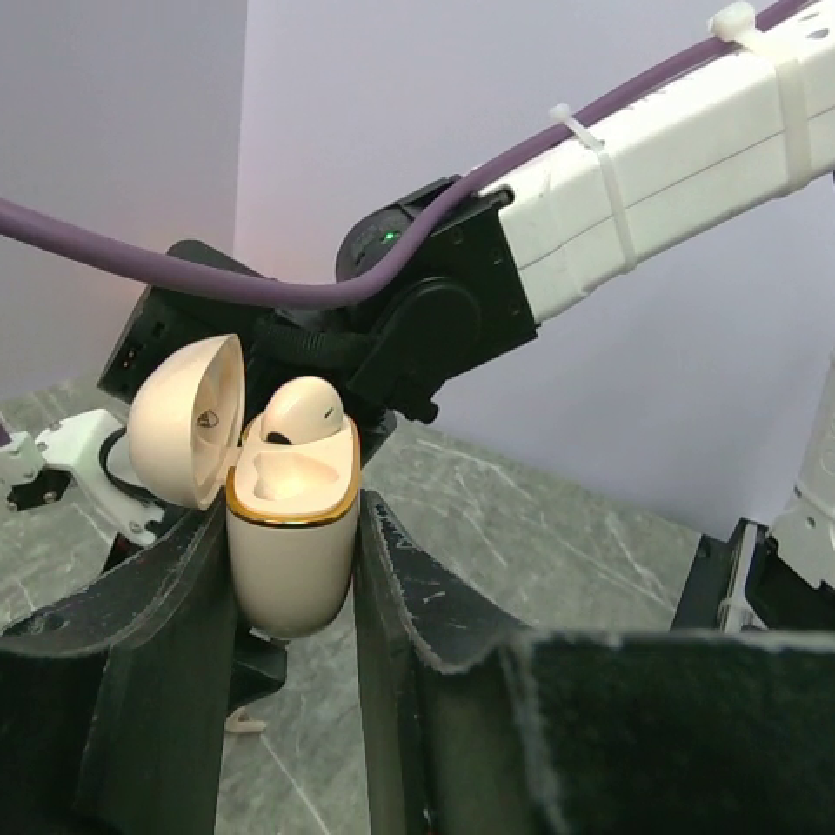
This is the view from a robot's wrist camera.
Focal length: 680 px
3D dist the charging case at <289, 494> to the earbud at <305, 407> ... 2.2 centimeters.
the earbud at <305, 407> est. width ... 1.5 centimeters.
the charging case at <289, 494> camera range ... 11.7 centimeters.
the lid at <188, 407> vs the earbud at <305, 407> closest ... The lid.
